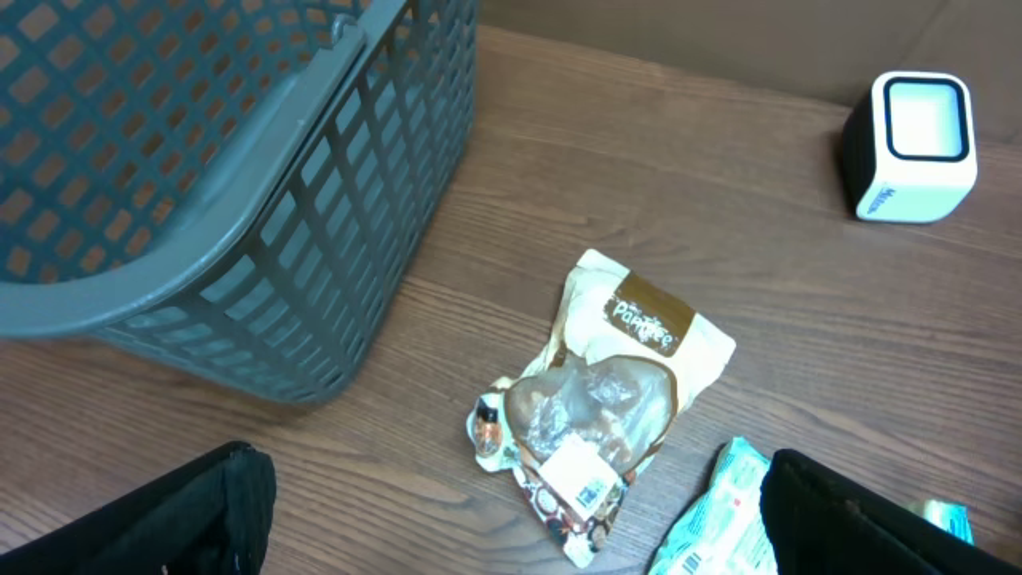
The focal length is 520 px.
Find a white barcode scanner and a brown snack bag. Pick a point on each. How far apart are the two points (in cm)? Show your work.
White barcode scanner: pixel (911, 168), depth ≈ 46.9 cm
Brown snack bag: pixel (569, 424), depth ≈ 39.0 cm
Gap in the image plane ≈ 38.5 cm
Depth gap = 46.9 − 39.0 = 7.9 cm
Distance = √(gap in the image plane² + depth gap²) = √(38.5² + 7.9²) = 39.3 cm
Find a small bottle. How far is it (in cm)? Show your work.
Location: (487, 424)
Edges: (487, 406), (487, 456)
Size in the image = 456 − 406 = 50 px
Real size ≈ 3.6 cm
Depth = focal length × real size ÷ size in the image = 520 × 3.6 ÷ 50 = 37.4 cm
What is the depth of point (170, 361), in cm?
27.9
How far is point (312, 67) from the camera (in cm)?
24.6
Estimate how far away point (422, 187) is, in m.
0.427
